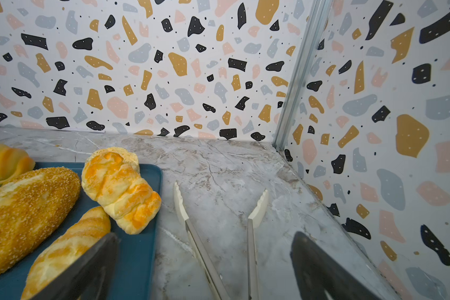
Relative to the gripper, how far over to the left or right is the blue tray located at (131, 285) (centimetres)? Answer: Approximately 7.9 centimetres to the left.
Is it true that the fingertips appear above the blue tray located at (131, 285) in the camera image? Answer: Yes.
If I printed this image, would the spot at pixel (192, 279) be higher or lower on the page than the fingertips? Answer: The spot at pixel (192, 279) is lower in the image.
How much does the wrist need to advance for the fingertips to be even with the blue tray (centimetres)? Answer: Approximately 4.7 centimetres.
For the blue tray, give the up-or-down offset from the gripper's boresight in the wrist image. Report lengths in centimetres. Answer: I'd say 13.5 centimetres down.
